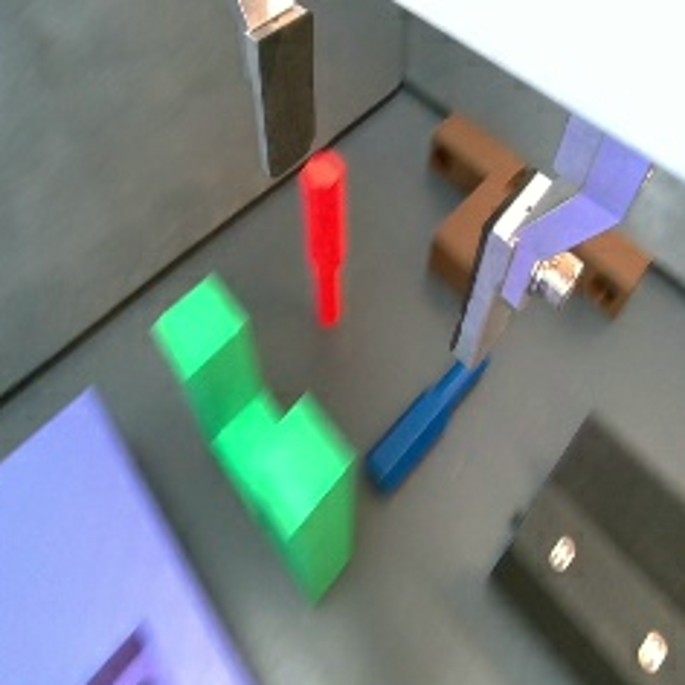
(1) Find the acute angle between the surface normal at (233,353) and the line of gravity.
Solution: Approx. 89°.
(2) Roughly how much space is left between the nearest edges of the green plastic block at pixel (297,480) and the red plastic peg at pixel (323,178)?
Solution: Approx. 1.8 inches.
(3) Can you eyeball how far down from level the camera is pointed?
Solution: Approx. 55°.
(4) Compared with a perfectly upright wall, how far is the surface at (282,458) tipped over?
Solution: Approx. 89°.
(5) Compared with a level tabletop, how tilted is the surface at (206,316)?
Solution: Approx. 1°.
